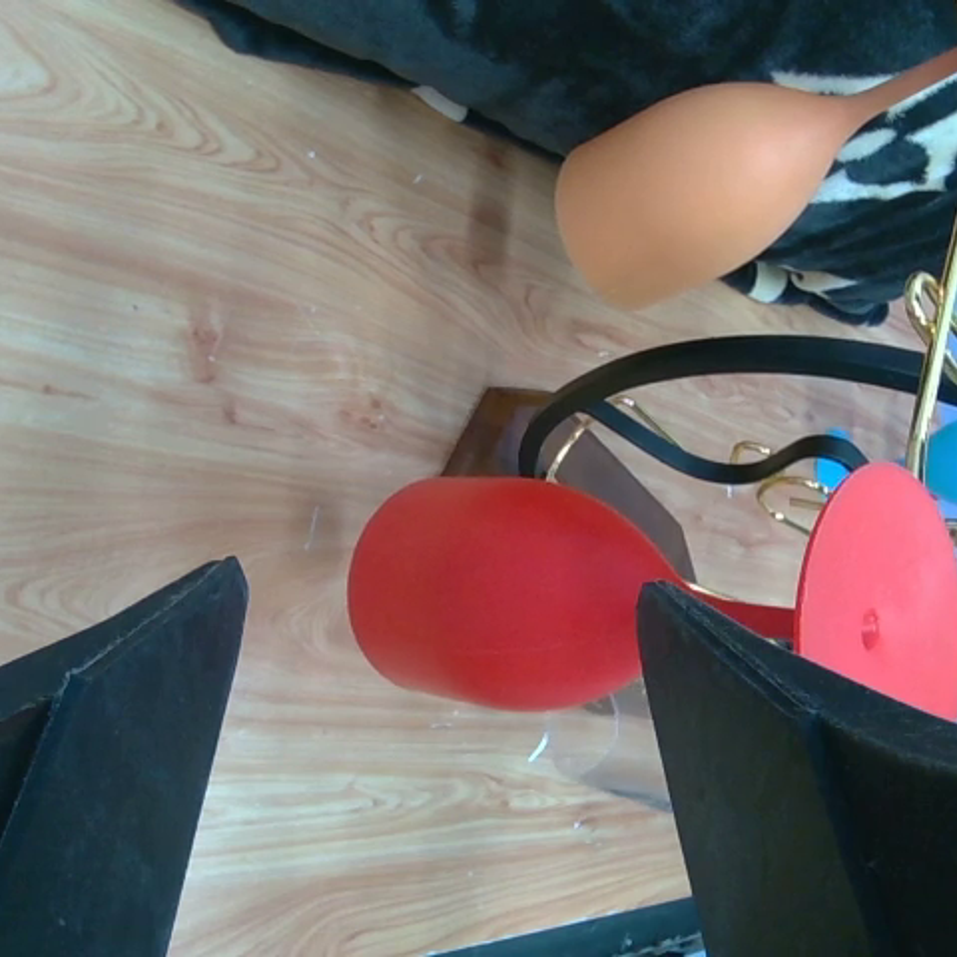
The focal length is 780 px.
Query: Estimate how much forward motion is left before the fingertips draw even with the cloth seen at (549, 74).
Result: 0.273 m
Query: How much left-right adjustment before the fingers are lined up with the cloth?
Result: right 0.043 m
